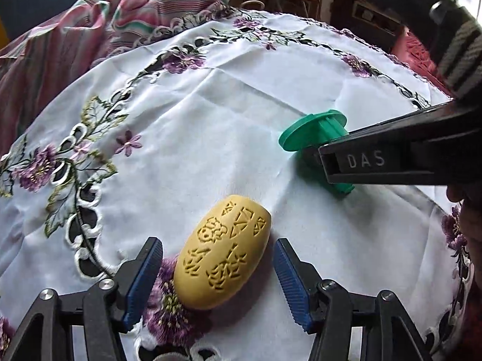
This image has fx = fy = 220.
> Can I get the width of the yellow egg-shaped carved block?
a: 23 millimetres
b: 7 millimetres
c: 41 millimetres
d: 13 millimetres
c
> Camera-to-yellow egg-shaped carved block range?
a: 63 millimetres
b: 35 millimetres
c: 112 millimetres
c
> Let me know the depth of the striped pink blanket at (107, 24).
a: 51 millimetres
b: 169 millimetres
c: 93 millimetres
d: 309 millimetres
d
